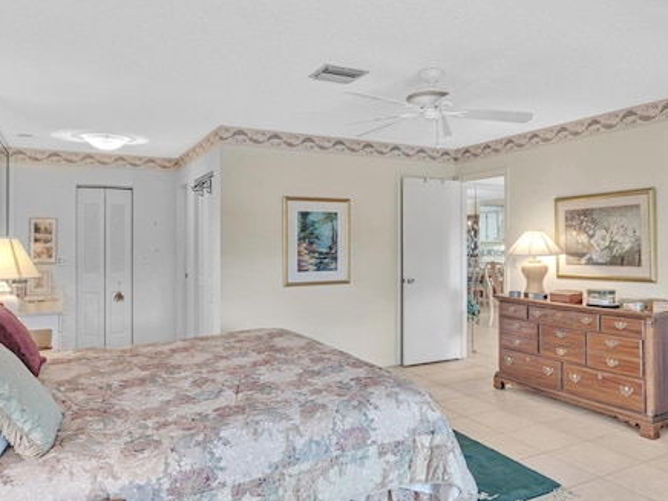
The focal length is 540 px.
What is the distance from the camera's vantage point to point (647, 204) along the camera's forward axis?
401 centimetres

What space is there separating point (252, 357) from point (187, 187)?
381 cm

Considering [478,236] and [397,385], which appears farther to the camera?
[478,236]

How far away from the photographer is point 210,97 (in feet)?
13.2

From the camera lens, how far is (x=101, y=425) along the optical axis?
204 cm

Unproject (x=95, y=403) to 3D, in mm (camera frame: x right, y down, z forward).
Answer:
(-973, 631, 2311)

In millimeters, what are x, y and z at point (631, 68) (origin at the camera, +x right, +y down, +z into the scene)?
(1810, -1108, 3132)

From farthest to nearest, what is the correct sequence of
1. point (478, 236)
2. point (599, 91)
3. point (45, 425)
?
point (478, 236) > point (599, 91) > point (45, 425)

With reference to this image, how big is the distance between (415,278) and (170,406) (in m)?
3.91

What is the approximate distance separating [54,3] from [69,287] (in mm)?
4603

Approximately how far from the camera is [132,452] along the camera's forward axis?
185 cm

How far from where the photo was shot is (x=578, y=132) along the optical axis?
4.56 meters

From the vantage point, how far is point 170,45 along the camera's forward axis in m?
2.98

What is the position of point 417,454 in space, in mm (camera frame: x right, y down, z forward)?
(359, 869, 2270)

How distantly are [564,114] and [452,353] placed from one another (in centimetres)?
292

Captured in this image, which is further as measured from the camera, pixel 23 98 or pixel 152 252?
pixel 152 252

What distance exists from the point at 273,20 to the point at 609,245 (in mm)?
3269

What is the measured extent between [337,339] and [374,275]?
777 millimetres

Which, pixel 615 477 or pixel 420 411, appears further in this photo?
pixel 615 477

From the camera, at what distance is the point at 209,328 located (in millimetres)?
5438

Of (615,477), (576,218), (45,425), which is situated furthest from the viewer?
(576,218)

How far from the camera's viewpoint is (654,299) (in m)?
3.85

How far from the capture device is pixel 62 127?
5.10 m
